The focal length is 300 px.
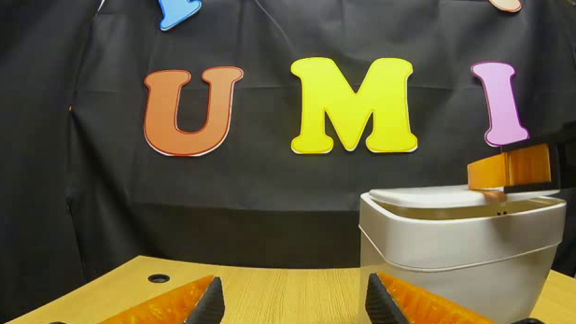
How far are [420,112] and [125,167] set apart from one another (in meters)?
0.858

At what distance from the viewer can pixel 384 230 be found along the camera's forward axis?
23.5cm

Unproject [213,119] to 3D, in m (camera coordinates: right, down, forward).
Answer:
(-0.205, -0.129, 0.791)

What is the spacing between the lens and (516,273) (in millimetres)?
182

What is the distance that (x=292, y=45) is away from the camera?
31.66 inches

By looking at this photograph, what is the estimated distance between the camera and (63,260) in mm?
631

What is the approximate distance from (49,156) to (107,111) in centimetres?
23.5

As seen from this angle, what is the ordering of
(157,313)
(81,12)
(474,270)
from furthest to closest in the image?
(81,12) → (474,270) → (157,313)

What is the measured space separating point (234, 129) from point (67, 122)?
0.523 m

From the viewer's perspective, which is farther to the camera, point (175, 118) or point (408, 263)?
point (175, 118)

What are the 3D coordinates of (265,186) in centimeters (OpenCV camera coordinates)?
(-5.8, 7.1, 76.2)

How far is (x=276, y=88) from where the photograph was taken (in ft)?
2.617

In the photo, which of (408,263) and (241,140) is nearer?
(408,263)

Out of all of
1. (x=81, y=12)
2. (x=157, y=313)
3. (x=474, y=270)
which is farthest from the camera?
(x=81, y=12)

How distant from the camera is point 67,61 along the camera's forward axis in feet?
2.232

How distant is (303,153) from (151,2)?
816mm

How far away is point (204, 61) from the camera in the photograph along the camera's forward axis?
2.690ft

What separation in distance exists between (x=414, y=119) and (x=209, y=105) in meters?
0.574

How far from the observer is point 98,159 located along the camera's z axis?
0.739m

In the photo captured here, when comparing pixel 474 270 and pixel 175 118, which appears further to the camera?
pixel 175 118

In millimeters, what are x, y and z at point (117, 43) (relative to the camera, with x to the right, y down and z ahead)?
(-562, -431, 784)

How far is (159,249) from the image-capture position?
761 millimetres

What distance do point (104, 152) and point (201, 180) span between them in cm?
31.1
